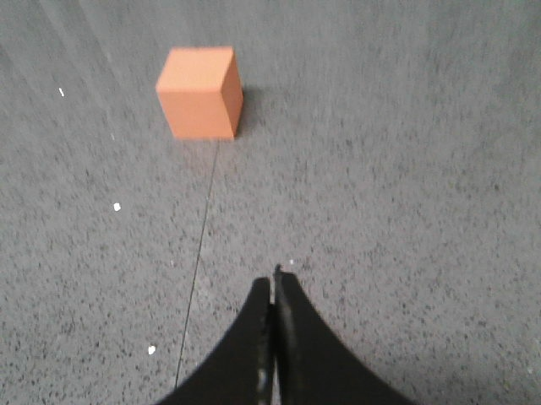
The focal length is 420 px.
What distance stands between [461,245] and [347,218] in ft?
0.277

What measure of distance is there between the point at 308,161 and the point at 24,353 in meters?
0.260

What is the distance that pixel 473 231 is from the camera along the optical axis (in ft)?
1.029

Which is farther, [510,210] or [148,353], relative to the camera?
[510,210]

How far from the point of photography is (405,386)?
0.835 feet

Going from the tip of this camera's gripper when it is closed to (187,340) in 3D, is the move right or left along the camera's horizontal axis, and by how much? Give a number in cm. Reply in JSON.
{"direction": "left", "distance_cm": 5.8}

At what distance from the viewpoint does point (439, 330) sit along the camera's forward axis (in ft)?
0.894

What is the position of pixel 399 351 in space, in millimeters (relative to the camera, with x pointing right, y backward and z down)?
(84, -267, 101)

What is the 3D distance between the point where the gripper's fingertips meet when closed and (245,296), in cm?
18.9

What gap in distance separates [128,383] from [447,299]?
0.218m

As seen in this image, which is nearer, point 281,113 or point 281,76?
point 281,113

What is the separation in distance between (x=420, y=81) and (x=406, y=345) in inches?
10.49

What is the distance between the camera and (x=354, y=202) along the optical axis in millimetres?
340

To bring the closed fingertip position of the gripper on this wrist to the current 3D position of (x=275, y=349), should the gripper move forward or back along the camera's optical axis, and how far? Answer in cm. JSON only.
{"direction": "back", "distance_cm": 2.3}

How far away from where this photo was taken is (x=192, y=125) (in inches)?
15.31

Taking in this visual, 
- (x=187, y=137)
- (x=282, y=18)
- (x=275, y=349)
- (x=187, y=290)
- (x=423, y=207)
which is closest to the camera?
(x=275, y=349)

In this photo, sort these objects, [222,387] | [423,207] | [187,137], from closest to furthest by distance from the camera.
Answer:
[222,387] → [423,207] → [187,137]

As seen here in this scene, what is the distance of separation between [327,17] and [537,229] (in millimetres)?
336

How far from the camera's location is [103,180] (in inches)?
14.99

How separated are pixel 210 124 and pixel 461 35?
29.6 centimetres

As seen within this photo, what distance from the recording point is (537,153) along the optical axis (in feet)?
1.155

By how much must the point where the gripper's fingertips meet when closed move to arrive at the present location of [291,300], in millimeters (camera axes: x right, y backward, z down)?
(2, 20, -7)

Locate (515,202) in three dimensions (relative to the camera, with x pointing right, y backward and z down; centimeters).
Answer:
(19.2, -32.6, 0.7)

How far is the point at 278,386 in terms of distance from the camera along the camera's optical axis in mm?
96

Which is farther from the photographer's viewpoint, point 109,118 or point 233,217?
point 109,118

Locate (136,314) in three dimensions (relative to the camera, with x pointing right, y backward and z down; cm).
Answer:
(-9.4, -29.9, 8.7)

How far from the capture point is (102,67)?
488 mm
